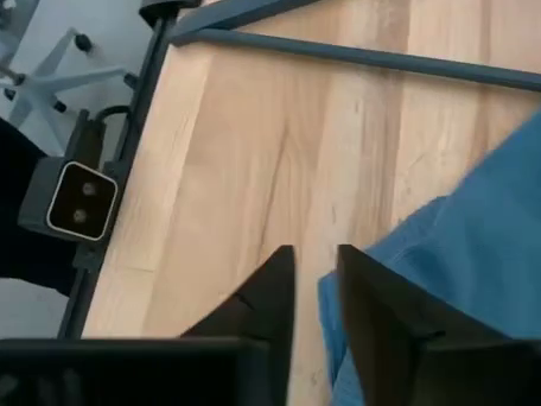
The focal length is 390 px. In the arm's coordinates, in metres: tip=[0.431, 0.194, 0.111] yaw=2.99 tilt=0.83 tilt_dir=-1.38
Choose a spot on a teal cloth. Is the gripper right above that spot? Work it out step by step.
Teal cloth: at (529, 247)
Where the gripper would land: (364, 305)
Gap right in the picture ≈ 0.071 m
Gap up in the picture ≈ 0.016 m
Picture right, in the arm's axes = (cos(yaw), sin(yaw)) = (cos(2.99), sin(2.99)) = (-0.989, 0.151)
Picture up, in the arm's axes = (-sin(yaw), cos(yaw)) = (-0.151, -0.989)
Move = gap right × picture right + gap up × picture up = 0.071 × (-0.989, 0.151) + 0.016 × (-0.151, -0.989) = (-0.073, -0.005) m
New position = tip + move = (0.431, 0.194) + (-0.073, -0.005) = (0.358, 0.189) m
Distance to move = √((-0.073)² + (-0.005)²) = 0.073 m
Lined up (within 0.02 m)? 0.073 ≥ 0.02, so no
